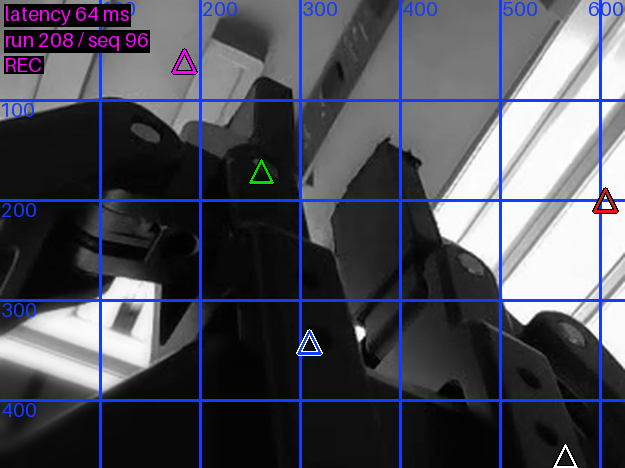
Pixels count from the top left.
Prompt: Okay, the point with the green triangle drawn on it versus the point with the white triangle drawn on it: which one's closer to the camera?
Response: the point with the white triangle drawn on it

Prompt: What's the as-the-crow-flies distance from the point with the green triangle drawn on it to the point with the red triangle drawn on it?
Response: 177mm

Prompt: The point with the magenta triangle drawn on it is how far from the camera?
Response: 220mm

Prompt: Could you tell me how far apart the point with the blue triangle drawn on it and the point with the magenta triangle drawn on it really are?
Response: 156mm

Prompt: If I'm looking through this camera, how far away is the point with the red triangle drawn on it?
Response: 257mm

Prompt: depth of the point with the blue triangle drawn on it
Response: 83mm

